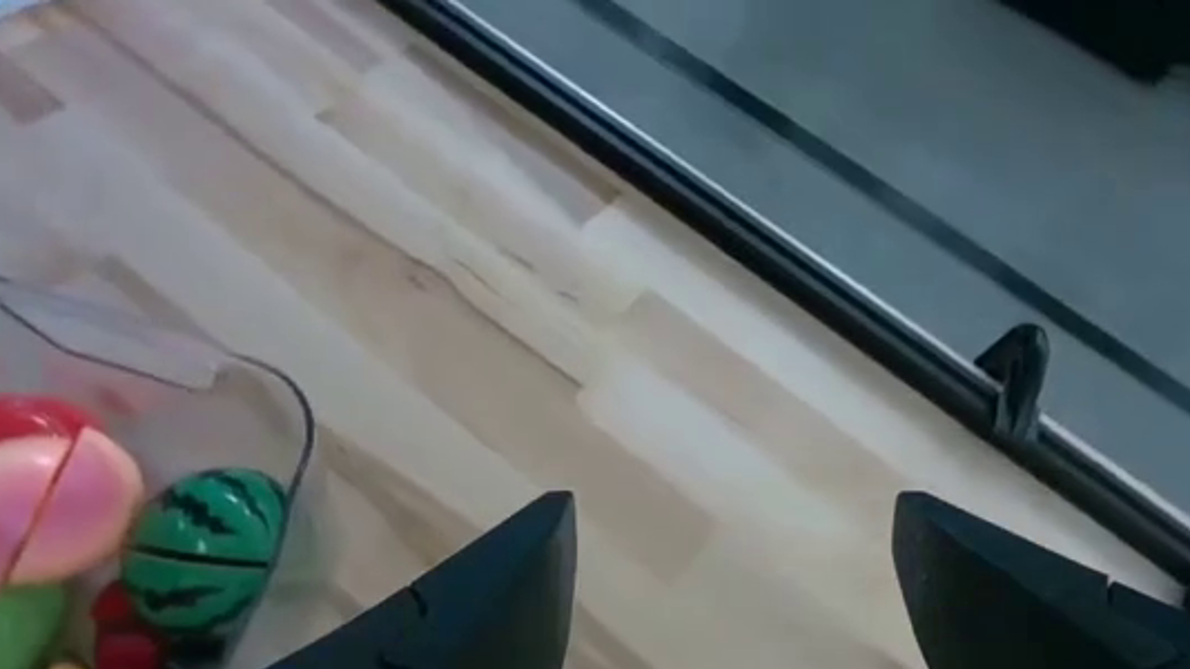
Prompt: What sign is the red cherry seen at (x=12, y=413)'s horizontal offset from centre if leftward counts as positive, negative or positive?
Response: positive

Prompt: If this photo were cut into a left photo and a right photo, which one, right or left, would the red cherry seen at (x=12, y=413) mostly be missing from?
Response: right

